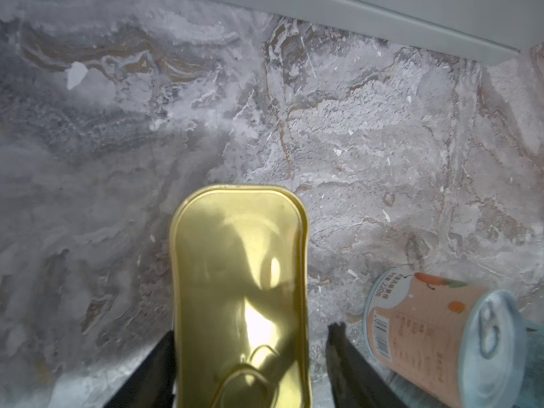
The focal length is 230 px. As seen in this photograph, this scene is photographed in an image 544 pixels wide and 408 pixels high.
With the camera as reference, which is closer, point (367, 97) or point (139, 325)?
point (139, 325)

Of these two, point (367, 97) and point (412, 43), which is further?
point (412, 43)

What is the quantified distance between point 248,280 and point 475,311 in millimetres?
139

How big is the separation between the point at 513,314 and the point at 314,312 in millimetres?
126

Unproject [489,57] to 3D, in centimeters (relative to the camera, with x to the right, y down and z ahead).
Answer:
(22.2, -14.0, 26.1)

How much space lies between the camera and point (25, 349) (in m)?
0.088

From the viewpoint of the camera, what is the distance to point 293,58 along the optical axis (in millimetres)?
156

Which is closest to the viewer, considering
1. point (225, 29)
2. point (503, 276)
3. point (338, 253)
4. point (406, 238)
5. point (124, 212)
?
point (124, 212)

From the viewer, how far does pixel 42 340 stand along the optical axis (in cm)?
9.0

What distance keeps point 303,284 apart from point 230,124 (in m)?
0.092

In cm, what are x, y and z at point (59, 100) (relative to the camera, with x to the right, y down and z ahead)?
(-9.6, -4.4, 9.6)

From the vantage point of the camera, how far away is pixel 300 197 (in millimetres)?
156

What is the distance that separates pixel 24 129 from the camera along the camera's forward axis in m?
0.090

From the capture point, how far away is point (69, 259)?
3.77 inches

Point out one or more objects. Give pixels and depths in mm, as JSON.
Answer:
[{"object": "pink-labelled can", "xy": [426, 318], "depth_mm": 152}]

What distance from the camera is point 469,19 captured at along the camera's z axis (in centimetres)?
19.2

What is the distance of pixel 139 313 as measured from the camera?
10.9 cm
